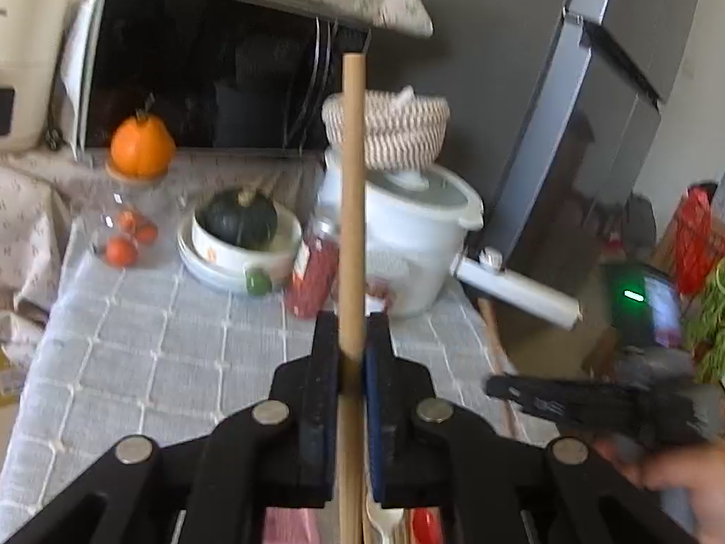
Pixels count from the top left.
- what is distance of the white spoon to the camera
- approx. 32.4 cm
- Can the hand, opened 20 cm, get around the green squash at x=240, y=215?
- yes
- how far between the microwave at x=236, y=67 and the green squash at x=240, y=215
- approx. 22.4 cm
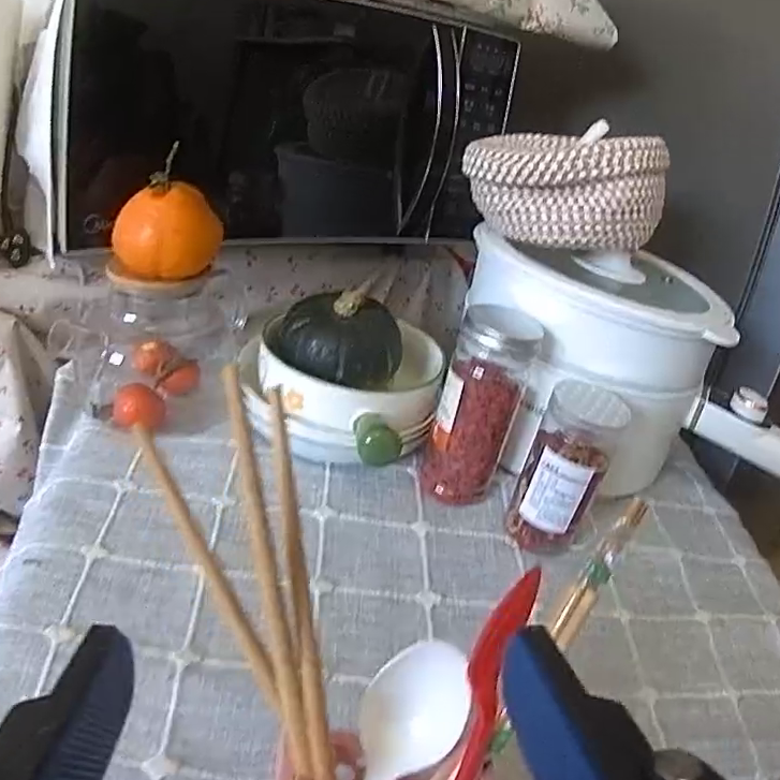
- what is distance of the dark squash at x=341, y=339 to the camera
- approx. 49.4 cm
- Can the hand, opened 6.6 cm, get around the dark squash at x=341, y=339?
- no
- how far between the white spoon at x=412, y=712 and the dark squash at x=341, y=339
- approx. 33.8 cm
